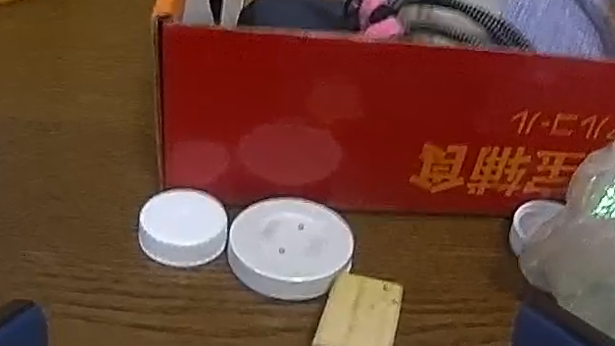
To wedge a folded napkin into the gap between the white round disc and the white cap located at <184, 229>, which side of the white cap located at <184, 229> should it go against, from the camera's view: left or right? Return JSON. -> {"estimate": "right"}
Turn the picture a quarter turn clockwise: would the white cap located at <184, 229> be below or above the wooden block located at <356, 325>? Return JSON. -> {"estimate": "above"}
